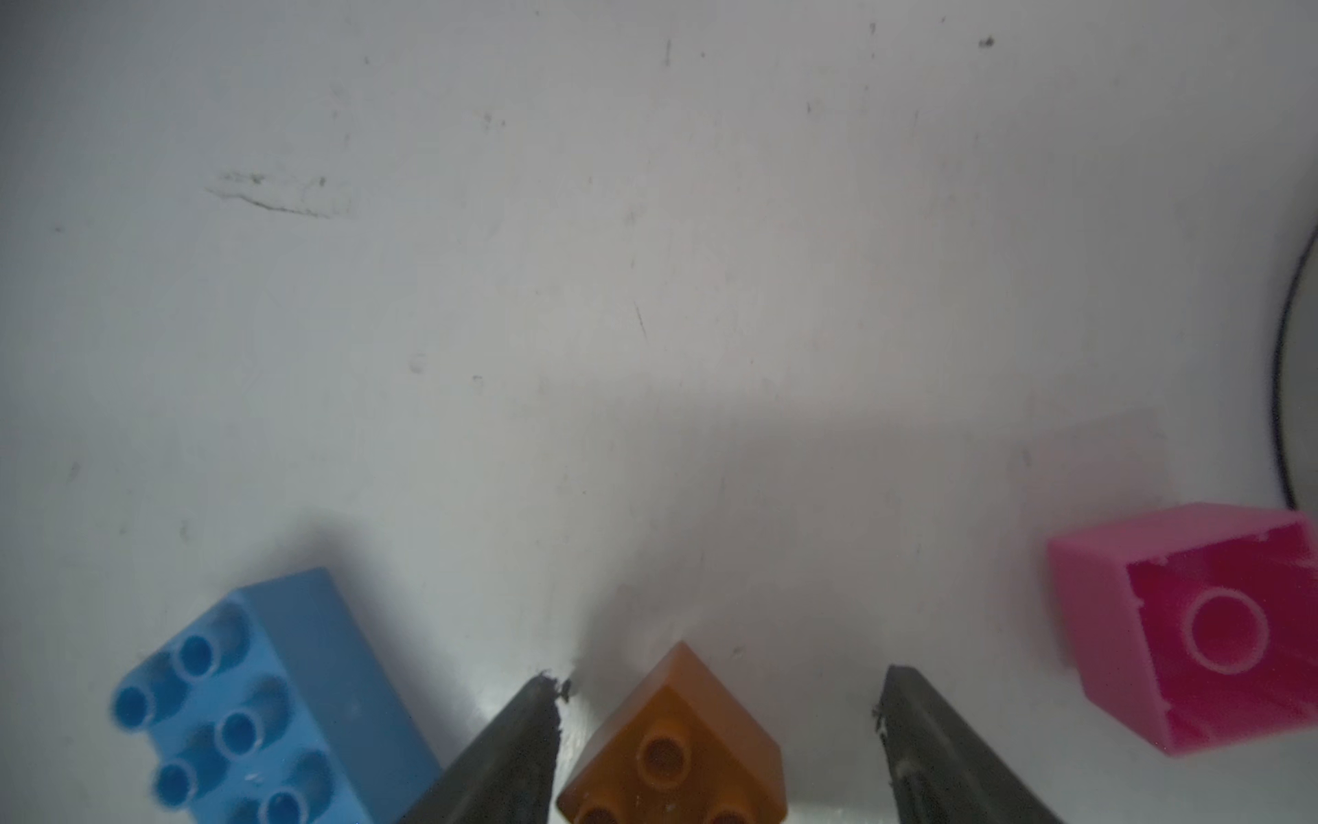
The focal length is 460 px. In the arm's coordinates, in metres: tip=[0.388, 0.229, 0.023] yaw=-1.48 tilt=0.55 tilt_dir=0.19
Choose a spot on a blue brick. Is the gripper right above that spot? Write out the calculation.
Blue brick: pixel (263, 702)
Spot straight below the gripper: (713, 696)
Offset right in the picture: about -0.092 m
Offset up in the picture: about -0.002 m
Picture right, in the arm's axes = (cos(yaw), sin(yaw)) = (cos(-1.48), sin(-1.48)) = (0.091, -0.996)
Picture up, in the arm's axes = (-sin(yaw), cos(yaw)) = (0.996, 0.091)
Move = offset right * picture right + offset up * picture up = -0.092 * (0.091, -0.996) + (-0.002) * (0.996, 0.091) = (-0.010, 0.091) m
Goal = tip + move = (0.388, 0.229) + (-0.010, 0.091) = (0.378, 0.320) m
Distance to move = sqrt((-0.010)^2 + 0.091^2) = 0.092 m
Lined up (within 0.02 m)? 0.092 >= 0.02, so no
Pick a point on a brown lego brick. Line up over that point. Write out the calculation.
Brown lego brick: pixel (679, 759)
Spot straight below the gripper: (713, 696)
Offset right in the picture: about -0.006 m
Offset up in the picture: about -0.007 m
Picture right, in the arm's axes = (cos(yaw), sin(yaw)) = (cos(-1.48), sin(-1.48)) = (0.091, -0.996)
Picture up, in the arm's axes = (-sin(yaw), cos(yaw)) = (0.996, 0.091)
Move = offset right * picture right + offset up * picture up = -0.006 * (0.091, -0.996) + (-0.007) * (0.996, 0.091) = (-0.008, 0.005) m
Goal = tip + move = (0.388, 0.229) + (-0.008, 0.005) = (0.380, 0.234) m
Distance to move = sqrt((-0.008)^2 + 0.005^2) = 0.009 m
Lined up to begin with (within 0.02 m)? 0.009 < 0.02, so yes
